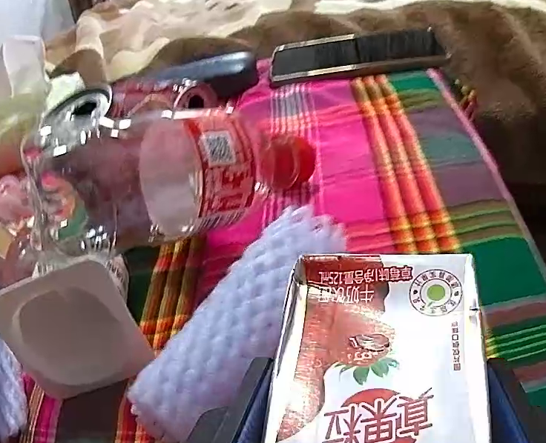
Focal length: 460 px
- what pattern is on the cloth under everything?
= multicoloured stripes
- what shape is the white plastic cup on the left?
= It's squarish with rounded corners.
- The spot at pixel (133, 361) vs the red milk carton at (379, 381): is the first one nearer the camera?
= No
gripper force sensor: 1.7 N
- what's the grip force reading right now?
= The gripper force sensor reads 1.7 N.
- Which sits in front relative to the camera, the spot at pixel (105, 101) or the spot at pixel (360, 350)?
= spot at pixel (360, 350)
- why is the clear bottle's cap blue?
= It's not blue, it's red.
